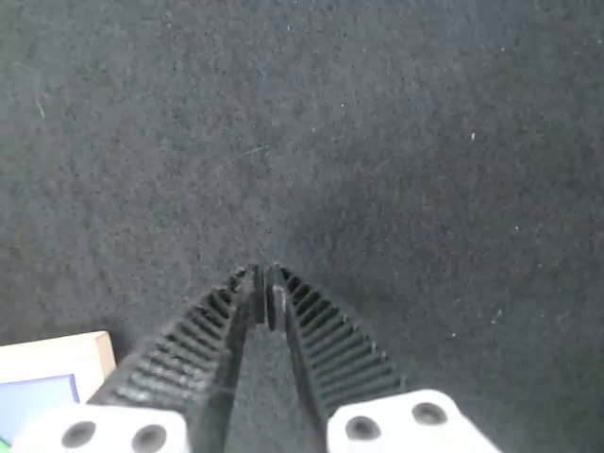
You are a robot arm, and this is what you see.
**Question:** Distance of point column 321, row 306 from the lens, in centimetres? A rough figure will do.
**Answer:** 11

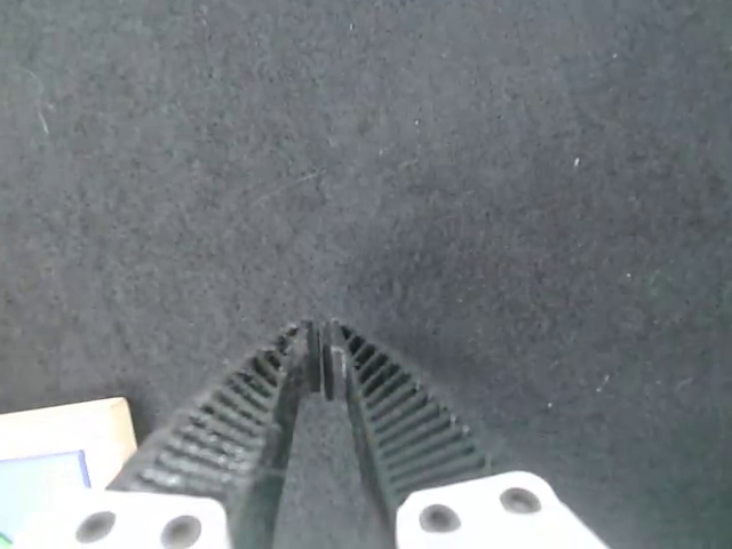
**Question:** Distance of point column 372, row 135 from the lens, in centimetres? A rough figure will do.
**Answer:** 13

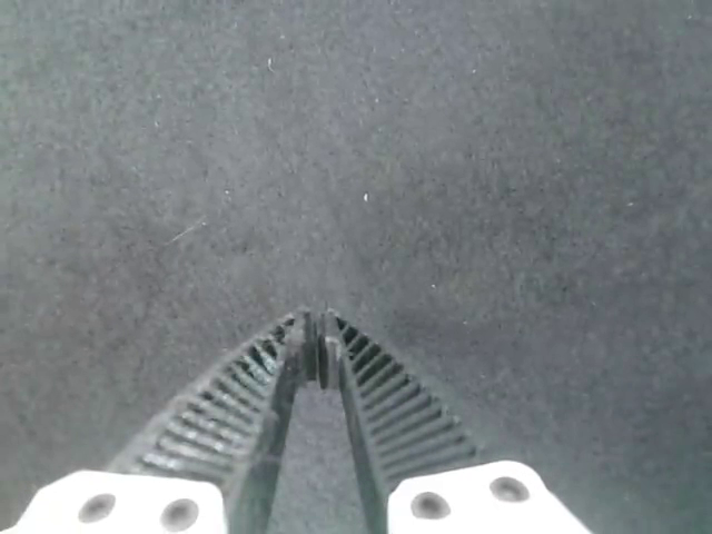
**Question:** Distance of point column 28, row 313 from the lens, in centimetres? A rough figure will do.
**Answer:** 16

